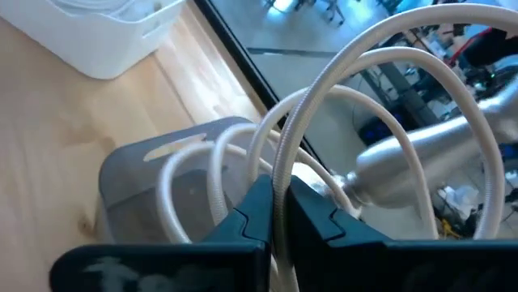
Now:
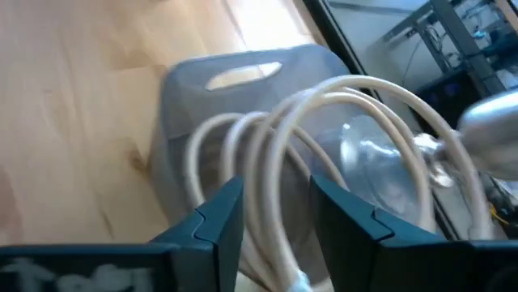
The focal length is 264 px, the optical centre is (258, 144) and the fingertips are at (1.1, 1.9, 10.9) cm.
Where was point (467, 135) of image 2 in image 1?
[358, 175]
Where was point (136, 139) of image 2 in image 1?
[84, 206]
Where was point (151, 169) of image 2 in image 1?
[98, 231]
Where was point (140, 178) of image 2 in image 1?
[88, 241]
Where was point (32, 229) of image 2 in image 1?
out of view
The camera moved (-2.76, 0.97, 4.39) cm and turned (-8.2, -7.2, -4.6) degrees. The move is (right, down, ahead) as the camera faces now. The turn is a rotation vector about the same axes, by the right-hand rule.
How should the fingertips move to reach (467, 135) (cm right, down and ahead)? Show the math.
Match in image 1: (358, 175)
Lens distortion: small
Without the rotation = (358, 175) rotated by (8.2, 7.2, 4.6) degrees = (395, 147)
Parallax in x = 395 - 467 = -72 px
Pixels from centre = 395 - 258 = 137 px
Depth = (focal length * move right - pixels from centre * move ahead) / parallax = (264 * (-2.76) - 137 * 4.39) / (-72) = (-728.64 - 601.43) / (-72) = -1330.07 / (-72) = 18.5 cm
Right of the camera ~ 14.9 cm
Down from the camera ~ -0.7 cm
From the fingertips = (right, down, depth) - fingertips = (14.9, -0.7, 18.5) - (1.1, 1.9, 10.9) = (13.8, -2.6, 7.6) cm
Between the fingers? no
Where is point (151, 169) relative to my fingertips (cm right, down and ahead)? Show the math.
Match in image 1: (98, 231)
Lens distortion: small, but the parallax is too slight for a reliable depth
Estimated depth ~ 17.2 cm
Right of the camera = (x - centre x) * depth / focal length = (151 - 258) * 17.2 / 264 = -7.0 cm
Down from the camera = (y - centre y) * depth / focal length = (169 - 144) * 17.2 / 264 = 1.6 cm
From the fingertips = (right, down, depth) - fingertips = (-7.0, 1.6, 17.2) - (1.1, 1.9, 10.9) = (-8.1, -0.3, 6.3) cm
Between the fingers? no
